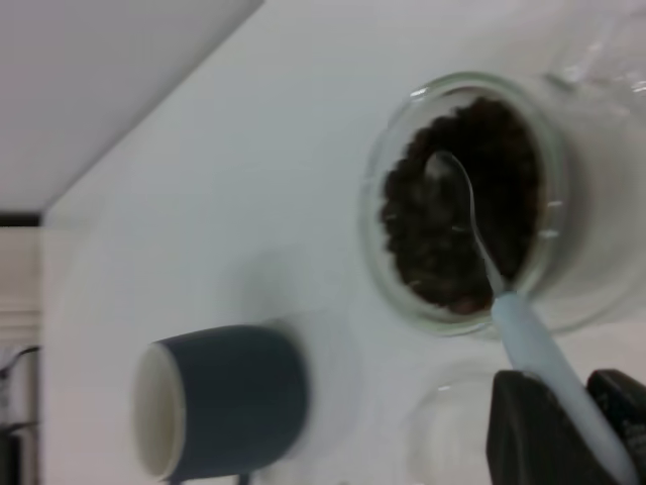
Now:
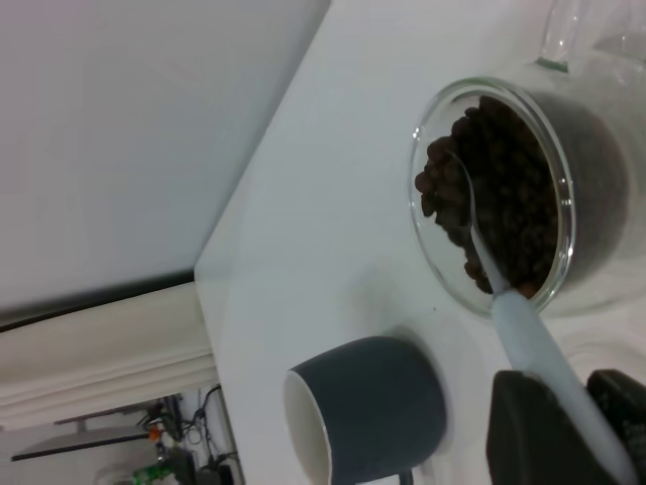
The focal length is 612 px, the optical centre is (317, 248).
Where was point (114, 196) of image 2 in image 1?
out of view
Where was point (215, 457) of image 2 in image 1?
[9, 424]
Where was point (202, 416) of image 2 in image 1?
[3, 378]
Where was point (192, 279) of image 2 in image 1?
[35, 224]
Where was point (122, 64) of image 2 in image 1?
out of view
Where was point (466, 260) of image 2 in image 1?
[408, 261]
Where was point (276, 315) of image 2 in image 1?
[133, 284]
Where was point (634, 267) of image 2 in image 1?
[550, 307]
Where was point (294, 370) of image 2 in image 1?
[160, 343]
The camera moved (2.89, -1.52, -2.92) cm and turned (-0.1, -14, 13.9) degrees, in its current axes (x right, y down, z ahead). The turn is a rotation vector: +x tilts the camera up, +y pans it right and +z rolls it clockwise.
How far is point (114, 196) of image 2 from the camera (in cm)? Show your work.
Same point in image 1: out of view, so can't triangulate
Estimated depth ≈ 68.8 cm
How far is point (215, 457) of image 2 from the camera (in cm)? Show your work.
Same point in image 1: (9, 424)
Lens distortion: small
Corrected for the turn = (9, 424) rotated by (0.1, 14, -13.9) degrees = (223, 456)
Disparity in x = 223 − 215 = 8 px, too small to triangulate
Estimated depth ≈ 151.8 cm
